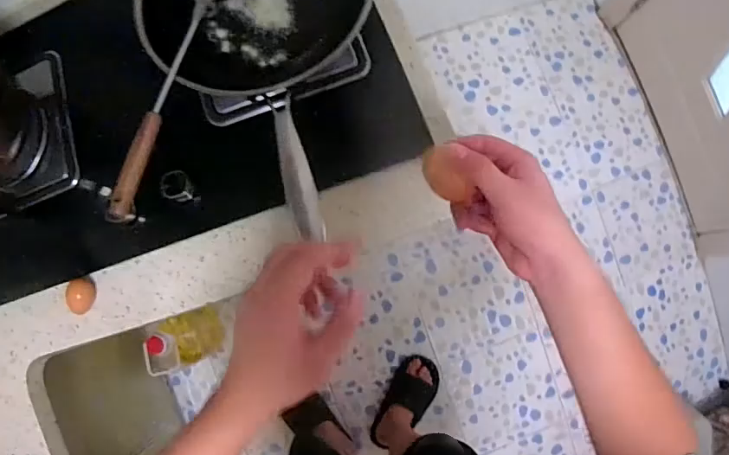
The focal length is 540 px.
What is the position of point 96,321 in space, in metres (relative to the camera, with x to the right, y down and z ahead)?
(-0.380, 0.142, 0.691)

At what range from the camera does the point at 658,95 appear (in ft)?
4.785

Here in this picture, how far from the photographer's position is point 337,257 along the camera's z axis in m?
0.405

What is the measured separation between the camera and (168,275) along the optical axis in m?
0.695

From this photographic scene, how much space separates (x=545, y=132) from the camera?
150.7 cm

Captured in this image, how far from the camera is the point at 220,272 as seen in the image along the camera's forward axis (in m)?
0.695

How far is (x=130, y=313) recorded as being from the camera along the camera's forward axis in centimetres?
69.3

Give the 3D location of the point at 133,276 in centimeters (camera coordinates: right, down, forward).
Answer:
(-32.0, 7.2, 69.5)

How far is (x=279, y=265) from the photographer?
1.296 feet

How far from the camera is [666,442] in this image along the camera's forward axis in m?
0.365

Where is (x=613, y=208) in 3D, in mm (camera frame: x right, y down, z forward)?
(752, -46, 1490)

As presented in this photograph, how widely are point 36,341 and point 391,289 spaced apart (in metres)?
0.959

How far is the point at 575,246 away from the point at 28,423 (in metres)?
0.787

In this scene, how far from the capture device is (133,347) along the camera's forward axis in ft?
3.819
